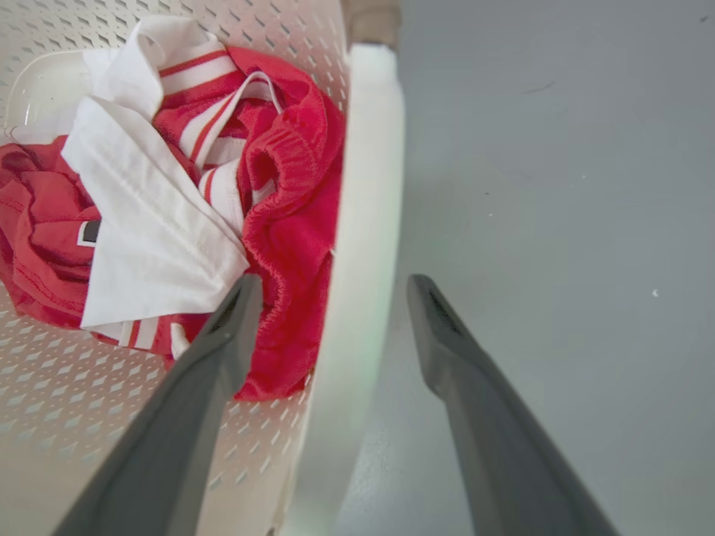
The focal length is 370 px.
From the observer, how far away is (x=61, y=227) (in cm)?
19.8

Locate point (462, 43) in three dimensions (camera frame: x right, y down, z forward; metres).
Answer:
(0.061, -0.131, 0.215)

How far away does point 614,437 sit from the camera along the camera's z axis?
0.788ft

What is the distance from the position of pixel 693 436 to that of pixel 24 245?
1.379 ft

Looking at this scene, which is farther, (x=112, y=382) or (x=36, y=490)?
(x=112, y=382)

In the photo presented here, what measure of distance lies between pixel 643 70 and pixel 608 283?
12.0 centimetres

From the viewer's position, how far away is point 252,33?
179 mm

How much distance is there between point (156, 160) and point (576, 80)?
23.5cm

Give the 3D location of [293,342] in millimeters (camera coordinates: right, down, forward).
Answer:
(-36, 41, 202)

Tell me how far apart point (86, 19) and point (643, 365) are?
0.39m

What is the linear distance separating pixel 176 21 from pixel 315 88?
0.09 metres

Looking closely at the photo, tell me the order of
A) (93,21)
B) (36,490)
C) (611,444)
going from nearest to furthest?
1. (36,490)
2. (93,21)
3. (611,444)

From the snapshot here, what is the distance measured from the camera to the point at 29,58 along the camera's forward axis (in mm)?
225

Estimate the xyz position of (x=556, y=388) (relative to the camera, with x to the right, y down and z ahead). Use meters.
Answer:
(0.124, 0.076, 0.240)

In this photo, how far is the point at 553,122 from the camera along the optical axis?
21.7 centimetres

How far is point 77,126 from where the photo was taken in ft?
0.56

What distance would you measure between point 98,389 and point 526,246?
0.906 feet

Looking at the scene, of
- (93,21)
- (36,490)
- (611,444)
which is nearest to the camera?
(36,490)

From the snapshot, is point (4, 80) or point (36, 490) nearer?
point (36, 490)

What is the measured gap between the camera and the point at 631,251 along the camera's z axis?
224mm

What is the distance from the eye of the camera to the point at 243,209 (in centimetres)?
18.8

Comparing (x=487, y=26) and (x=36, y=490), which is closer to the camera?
(x=36, y=490)

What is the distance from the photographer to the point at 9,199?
0.22 meters
